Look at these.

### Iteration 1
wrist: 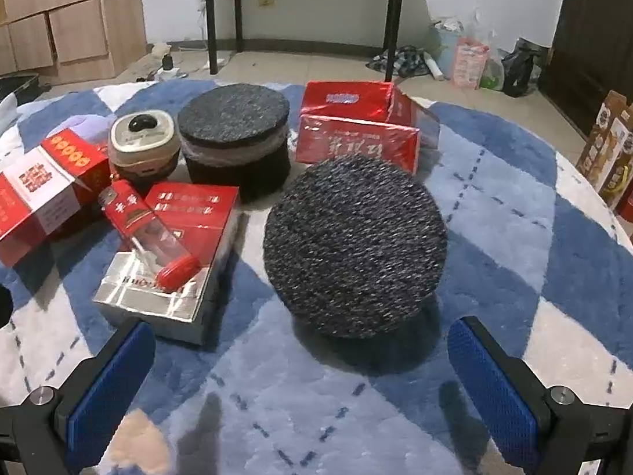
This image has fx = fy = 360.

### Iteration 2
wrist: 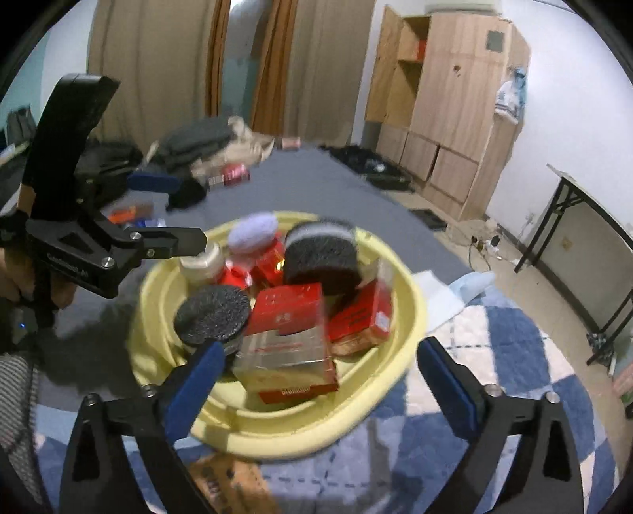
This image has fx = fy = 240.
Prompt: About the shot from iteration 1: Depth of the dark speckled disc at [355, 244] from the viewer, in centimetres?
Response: 13.6

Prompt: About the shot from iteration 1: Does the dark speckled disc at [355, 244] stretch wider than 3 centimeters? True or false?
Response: True

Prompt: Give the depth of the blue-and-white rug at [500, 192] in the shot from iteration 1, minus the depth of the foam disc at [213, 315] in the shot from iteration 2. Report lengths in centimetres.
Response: 6.6

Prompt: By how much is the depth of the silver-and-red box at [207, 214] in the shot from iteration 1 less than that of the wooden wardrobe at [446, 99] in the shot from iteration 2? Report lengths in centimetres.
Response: 103.4

